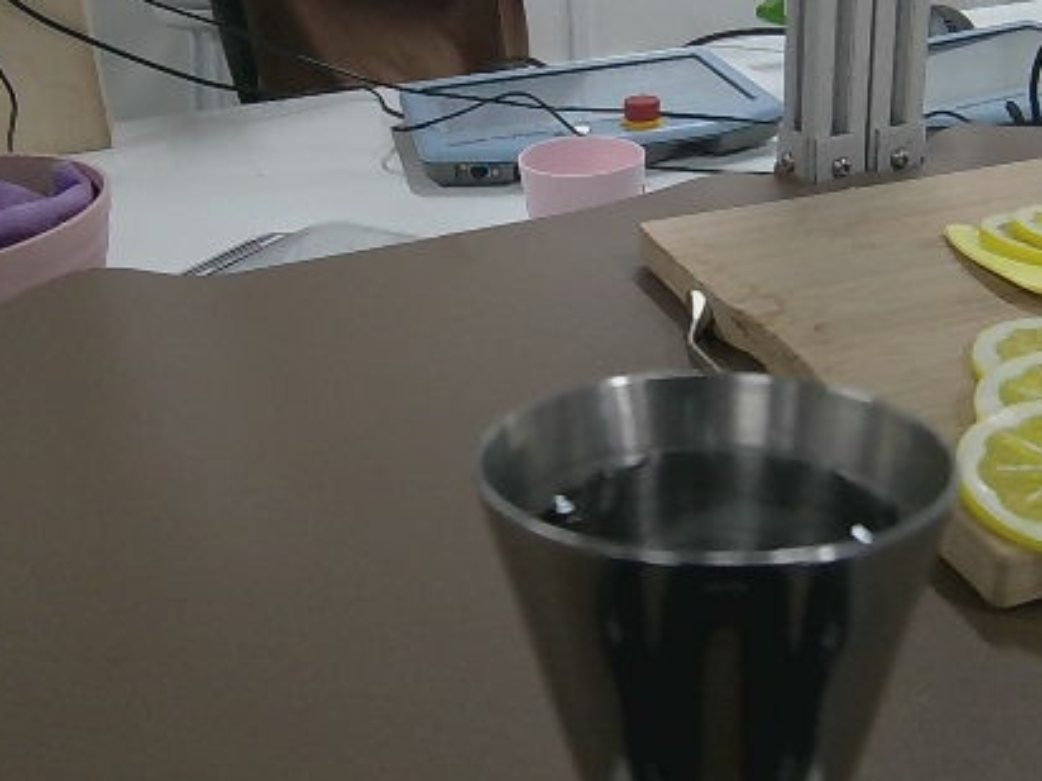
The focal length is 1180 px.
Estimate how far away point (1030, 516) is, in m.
0.284
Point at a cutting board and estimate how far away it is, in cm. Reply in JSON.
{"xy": [840, 286], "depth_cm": 42.1}
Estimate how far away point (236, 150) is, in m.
1.018
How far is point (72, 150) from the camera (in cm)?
102.8
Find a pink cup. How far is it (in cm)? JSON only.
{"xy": [570, 173], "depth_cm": 72.6}
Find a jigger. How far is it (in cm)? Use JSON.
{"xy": [671, 653], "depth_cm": 13.7}
